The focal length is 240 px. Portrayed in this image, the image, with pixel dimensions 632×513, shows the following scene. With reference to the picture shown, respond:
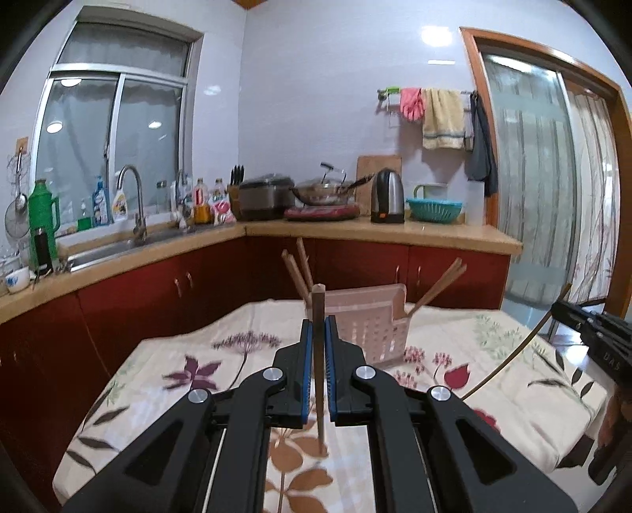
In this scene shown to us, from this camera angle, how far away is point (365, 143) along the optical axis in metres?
1.278

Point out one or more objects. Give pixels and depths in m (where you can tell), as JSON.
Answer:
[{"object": "desk", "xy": [178, 355], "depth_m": 0.450}, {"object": "single wooden chopstick", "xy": [318, 355]}]

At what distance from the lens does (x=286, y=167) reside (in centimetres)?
154.3

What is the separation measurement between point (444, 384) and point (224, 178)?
1.575m

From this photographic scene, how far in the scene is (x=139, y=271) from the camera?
62.4 cm

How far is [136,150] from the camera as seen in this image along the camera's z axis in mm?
1083

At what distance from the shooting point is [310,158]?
145.1 cm

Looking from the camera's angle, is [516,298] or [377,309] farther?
[516,298]

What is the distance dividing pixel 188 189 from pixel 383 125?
119.9 cm

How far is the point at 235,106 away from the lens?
1542 mm

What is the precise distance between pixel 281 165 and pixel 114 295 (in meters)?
1.333

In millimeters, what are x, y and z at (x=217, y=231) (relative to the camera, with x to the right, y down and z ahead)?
(-416, -140, 940)

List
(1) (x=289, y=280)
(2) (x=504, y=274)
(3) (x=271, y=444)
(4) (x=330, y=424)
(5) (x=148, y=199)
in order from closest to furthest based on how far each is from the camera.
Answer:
1. (3) (x=271, y=444)
2. (4) (x=330, y=424)
3. (2) (x=504, y=274)
4. (1) (x=289, y=280)
5. (5) (x=148, y=199)

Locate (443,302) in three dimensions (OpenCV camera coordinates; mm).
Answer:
(456, 132, 783)

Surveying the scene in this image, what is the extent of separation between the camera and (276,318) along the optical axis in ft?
2.170

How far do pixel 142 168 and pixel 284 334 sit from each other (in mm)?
1426

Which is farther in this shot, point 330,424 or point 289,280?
point 289,280

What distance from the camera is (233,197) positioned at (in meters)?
1.305
